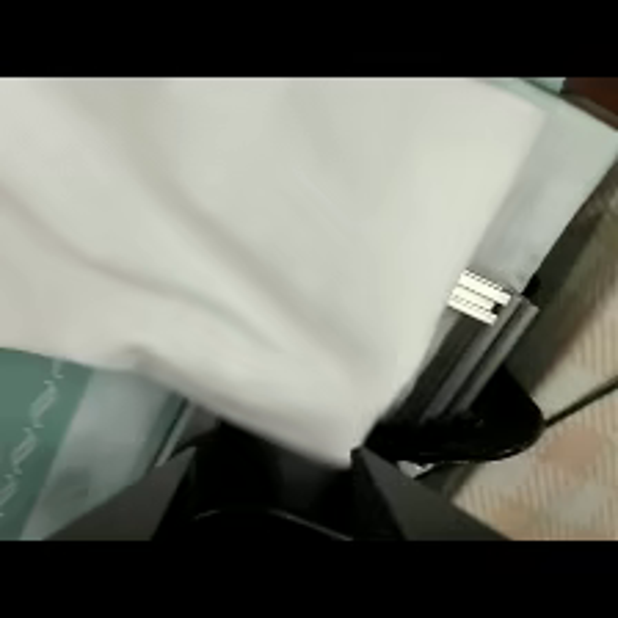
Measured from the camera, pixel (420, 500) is 6 in away.
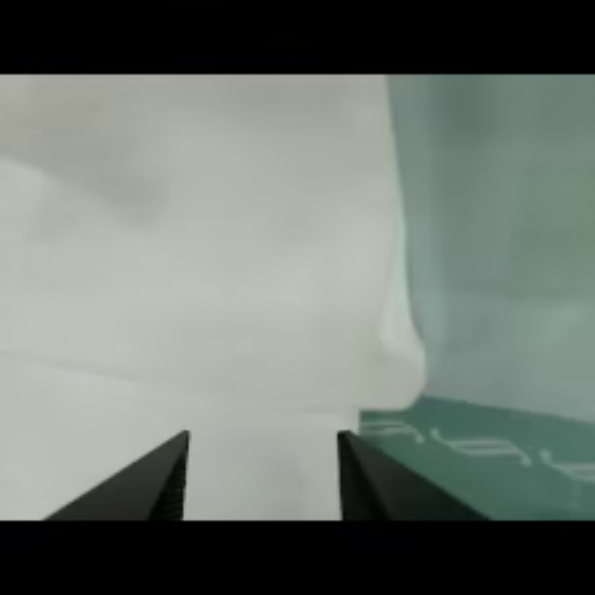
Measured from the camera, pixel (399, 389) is 9 in away.
